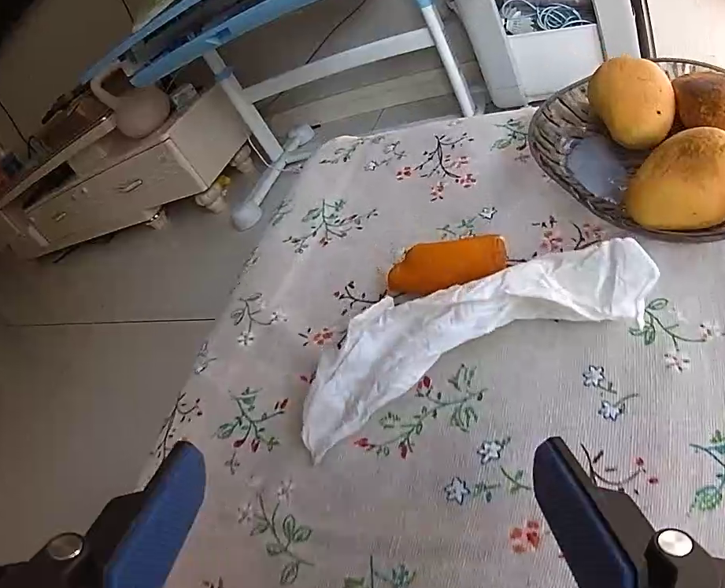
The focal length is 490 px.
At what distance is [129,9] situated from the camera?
4.094ft

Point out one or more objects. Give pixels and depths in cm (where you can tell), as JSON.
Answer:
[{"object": "crumpled white tissue", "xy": [472, 329], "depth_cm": 18.0}, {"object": "glass bowl", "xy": [559, 148]}, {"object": "floral tablecloth", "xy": [723, 502], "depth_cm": 10.8}]

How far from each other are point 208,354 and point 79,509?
92.3 centimetres

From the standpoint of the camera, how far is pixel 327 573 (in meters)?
0.152

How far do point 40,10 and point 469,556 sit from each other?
2.069 m

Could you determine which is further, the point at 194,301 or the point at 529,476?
the point at 194,301

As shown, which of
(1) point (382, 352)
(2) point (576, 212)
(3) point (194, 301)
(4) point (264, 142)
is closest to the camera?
(1) point (382, 352)

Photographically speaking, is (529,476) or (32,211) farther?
(32,211)

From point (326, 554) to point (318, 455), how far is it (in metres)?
0.042

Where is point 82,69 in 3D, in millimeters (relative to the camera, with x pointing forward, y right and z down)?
(1490, -1073, -880)

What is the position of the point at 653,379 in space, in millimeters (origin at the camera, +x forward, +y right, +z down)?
(147, 103, 29)

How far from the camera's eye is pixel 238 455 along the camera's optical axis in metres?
0.204

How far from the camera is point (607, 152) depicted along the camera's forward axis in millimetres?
222

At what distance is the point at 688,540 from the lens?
63 mm

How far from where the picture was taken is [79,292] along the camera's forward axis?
5.120ft

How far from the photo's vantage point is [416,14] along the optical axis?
103.3 centimetres

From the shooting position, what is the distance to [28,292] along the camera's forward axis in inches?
75.32

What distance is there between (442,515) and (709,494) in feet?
0.298
